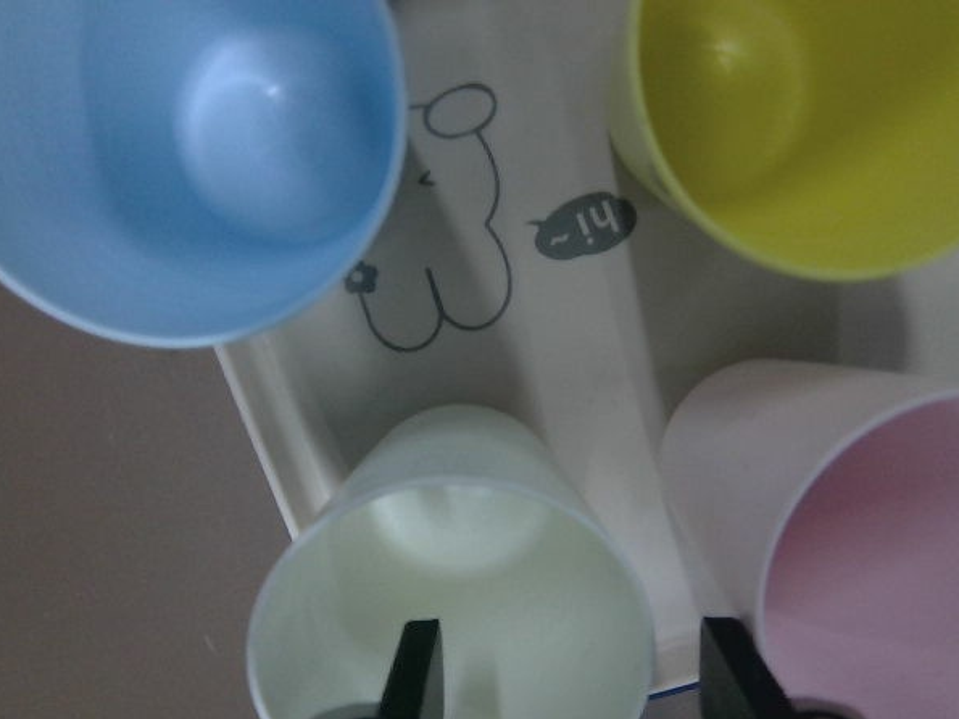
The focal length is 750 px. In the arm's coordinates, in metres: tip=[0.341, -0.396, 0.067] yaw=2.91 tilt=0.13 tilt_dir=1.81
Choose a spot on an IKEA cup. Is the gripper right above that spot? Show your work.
IKEA cup: at (460, 527)
Going straight down, the gripper lands at: (548, 561)
Offset right in the picture ~ -0.024 m
Offset up in the picture ~ 0.003 m
Picture right, in the arm's axes = (cos(yaw), sin(yaw)) = (cos(2.91), sin(2.91)) = (-0.973, 0.230)
Picture up, in the arm's axes = (-sin(yaw), cos(yaw)) = (-0.230, -0.973)
Move = offset right * picture right + offset up * picture up = -0.024 * (-0.973, 0.230) + 0.003 * (-0.230, -0.973) = (0.023, -0.008) m
Goal = tip + move = (0.341, -0.396) + (0.023, -0.008) = (0.364, -0.404) m
Length of the move = sqrt(0.023**2 + (-0.008)**2) = 0.024 m
Lined up (within 0.02 m)? 0.024 >= 0.02, so no
